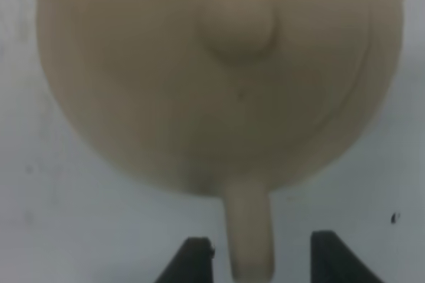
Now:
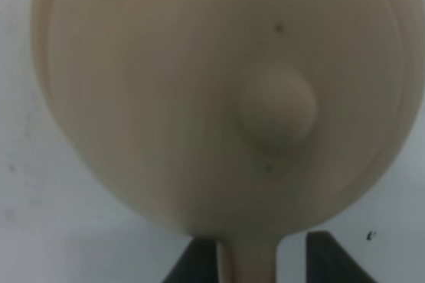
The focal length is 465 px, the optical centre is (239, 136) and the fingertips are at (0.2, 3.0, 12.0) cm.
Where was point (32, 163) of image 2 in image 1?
[47, 163]
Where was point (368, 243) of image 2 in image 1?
[392, 227]
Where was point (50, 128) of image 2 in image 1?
[61, 126]
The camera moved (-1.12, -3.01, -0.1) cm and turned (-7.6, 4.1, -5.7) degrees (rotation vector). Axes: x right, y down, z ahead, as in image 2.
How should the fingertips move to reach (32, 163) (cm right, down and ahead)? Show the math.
Same point in image 1: (47, 163)
Lens distortion: small
Without the rotation = (47, 163) rotated by (7.6, -4.1, 5.7) degrees = (7, 80)
Disparity in y = 80 - 163 = -83 px
Pixels from centre = 80 - 136 = -56 px
Depth = (focal length * move down - pixels from centre * move ahead) / disparity = (465 * (-3.01) - (-56) * (-0.1)) / (-83) = (-1399.65 - 5.6) / (-83) = -1405.25 / (-83) = 16.9 cm
Right of the camera = (x - centre x) * depth / focal length = (32 - 239) * 16.9 / 465 = -7.5 cm
Down from the camera = (y - centre y) * depth / focal length = (163 - 136) * 16.9 / 465 = 1.0 cm
Offset = (right, down, depth) - fingertips = (-7.5, 1.0, 16.9) - (0.2, 3.0, 12.0) = (-7.7, -2.0, 4.9) cm
Is that point where the fingertips would close? no
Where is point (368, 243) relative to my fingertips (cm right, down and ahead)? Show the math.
Same point in image 1: (392, 227)
Lens distortion: small
Without the rotation = (392, 227) rotated by (7.6, -4.1, 5.7) degrees = (347, 176)
Disparity in y = 176 - 243 = -67 px
Pixels from centre = 176 - 136 = 40 px
Depth = (focal length * move down - pixels from centre * move ahead) / disparity = (465 * (-3.01) - 40 * (-0.1)) / (-67) = (-1399.65 - (-4)) / (-67) = -1395.65 / (-67) = 20.8 cm
Right of the camera = (x - centre x) * depth / focal length = (368 - 239) * 20.8 / 465 = 5.8 cm
Down from the camera = (y - centre y) * depth / focal length = (243 - 136) * 20.8 / 465 = 4.8 cm
Offset = (right, down, depth) - fingertips = (5.8, 4.8, 20.8) - (0.2, 3.0, 12.0) = (5.6, 1.8, 8.8) cm
Is that point where the fingertips would close? no
